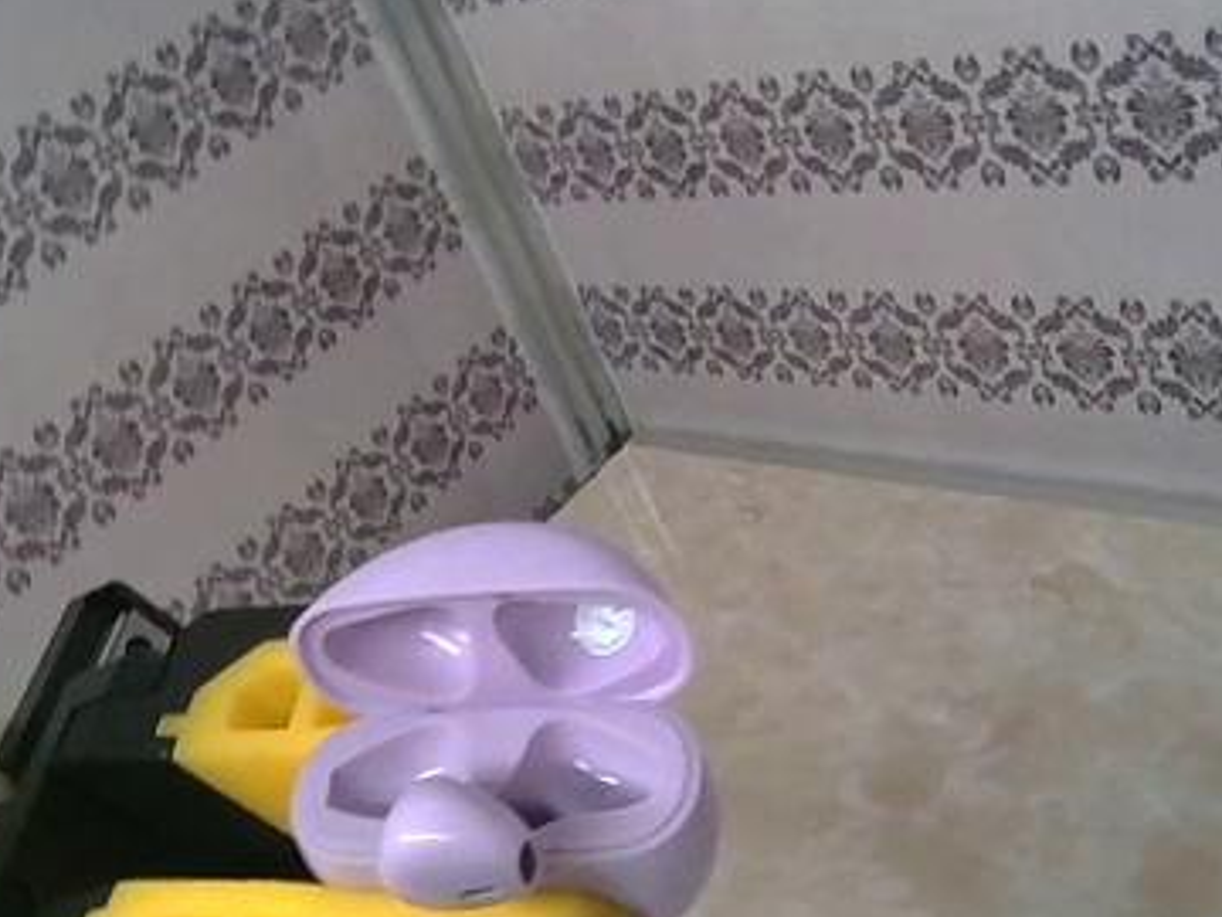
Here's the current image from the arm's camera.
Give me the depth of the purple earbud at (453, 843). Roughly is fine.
13 centimeters.
